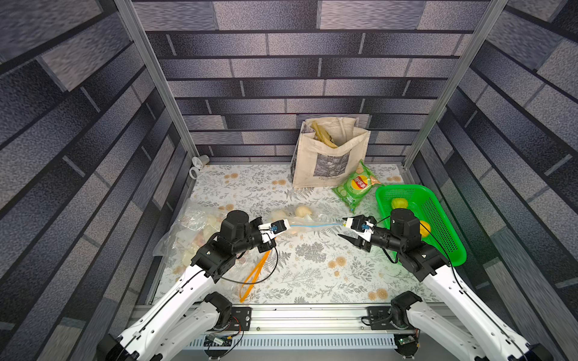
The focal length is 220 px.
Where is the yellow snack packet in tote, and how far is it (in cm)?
(321, 134), 96.9 cm
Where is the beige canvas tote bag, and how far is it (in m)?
(325, 152), 0.911 m
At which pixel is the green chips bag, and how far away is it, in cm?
(351, 192), 101.4 cm
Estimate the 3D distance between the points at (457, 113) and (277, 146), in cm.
81.9
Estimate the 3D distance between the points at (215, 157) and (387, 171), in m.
0.97
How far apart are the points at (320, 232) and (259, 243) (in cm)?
40.4
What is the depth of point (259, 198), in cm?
108.3
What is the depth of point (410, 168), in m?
1.27
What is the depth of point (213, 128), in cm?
109.6
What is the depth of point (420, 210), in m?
1.03
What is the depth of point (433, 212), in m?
0.96
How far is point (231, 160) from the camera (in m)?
1.27
